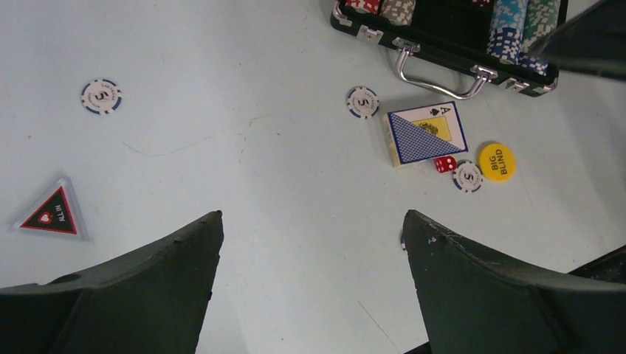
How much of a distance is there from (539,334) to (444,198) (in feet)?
1.149

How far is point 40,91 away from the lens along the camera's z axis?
341 millimetres

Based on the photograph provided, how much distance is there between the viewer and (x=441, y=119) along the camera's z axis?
38.3cm

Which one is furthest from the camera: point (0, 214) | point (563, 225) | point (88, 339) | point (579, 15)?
point (563, 225)

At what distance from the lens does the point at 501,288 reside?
7.1 cm

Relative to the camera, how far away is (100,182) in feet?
1.103

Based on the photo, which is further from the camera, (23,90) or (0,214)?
(23,90)

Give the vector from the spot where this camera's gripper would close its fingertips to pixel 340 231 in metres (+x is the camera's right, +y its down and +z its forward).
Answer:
(0.031, 0.044, 0.216)

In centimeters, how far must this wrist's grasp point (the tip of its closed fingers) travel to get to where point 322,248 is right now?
22.0

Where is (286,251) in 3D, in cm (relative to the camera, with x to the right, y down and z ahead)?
(-3.3, 8.3, 35.3)

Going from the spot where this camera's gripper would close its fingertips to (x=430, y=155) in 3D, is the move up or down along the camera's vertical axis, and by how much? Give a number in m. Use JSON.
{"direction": "up", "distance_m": 0.044}

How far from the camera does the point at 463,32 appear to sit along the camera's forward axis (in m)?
0.411

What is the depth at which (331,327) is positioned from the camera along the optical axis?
348mm

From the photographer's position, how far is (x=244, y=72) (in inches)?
14.87

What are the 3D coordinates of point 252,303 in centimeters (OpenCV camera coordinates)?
(-6.7, 13.5, 34.0)

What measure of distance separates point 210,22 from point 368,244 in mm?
325

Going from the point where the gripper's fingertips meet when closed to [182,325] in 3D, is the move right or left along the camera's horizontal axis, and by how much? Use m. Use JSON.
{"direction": "left", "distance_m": 0.042}

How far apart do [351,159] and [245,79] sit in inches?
6.21

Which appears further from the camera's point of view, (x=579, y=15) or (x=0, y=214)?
(x=0, y=214)

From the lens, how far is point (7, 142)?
0.329 metres

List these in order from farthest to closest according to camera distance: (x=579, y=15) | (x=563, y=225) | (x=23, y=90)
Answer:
(x=563, y=225)
(x=23, y=90)
(x=579, y=15)

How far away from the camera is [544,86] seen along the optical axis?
395 millimetres

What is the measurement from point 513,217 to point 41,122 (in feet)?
1.832

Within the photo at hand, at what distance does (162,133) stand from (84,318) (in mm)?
327

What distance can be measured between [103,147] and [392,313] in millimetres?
369

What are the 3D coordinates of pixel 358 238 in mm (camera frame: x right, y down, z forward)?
(50, 71, 367)

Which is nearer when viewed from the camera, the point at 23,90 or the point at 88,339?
the point at 88,339
